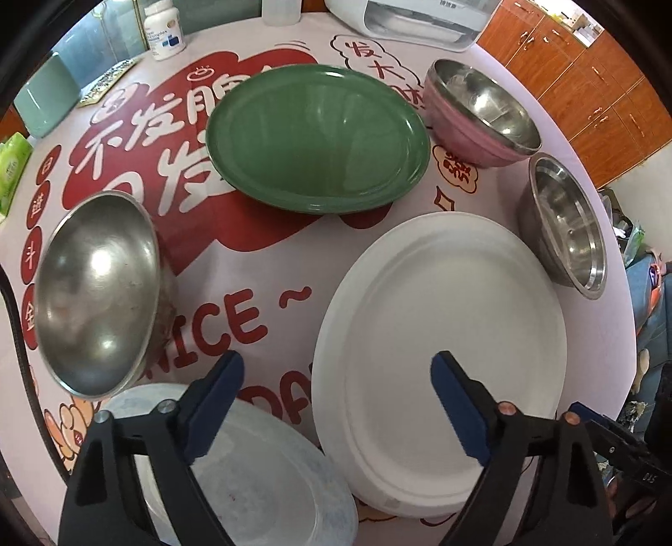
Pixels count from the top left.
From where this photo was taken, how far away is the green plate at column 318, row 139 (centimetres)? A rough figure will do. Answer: 18 cm
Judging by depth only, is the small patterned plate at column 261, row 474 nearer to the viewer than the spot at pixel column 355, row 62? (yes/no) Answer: yes
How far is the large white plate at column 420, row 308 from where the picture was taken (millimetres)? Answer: 165 mm
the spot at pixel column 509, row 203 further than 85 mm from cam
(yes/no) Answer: yes
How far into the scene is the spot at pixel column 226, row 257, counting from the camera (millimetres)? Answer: 154 mm
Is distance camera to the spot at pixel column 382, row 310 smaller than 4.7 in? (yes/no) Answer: no
